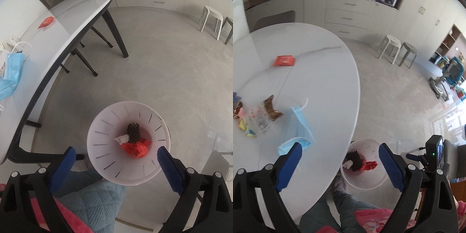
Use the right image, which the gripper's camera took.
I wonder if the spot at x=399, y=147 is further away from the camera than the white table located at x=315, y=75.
yes

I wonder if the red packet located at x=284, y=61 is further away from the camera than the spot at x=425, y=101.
no

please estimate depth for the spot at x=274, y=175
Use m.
0.059 m

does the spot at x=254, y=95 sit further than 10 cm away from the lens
yes

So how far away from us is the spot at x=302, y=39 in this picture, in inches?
16.6 in

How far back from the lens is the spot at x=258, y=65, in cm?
31.1 cm

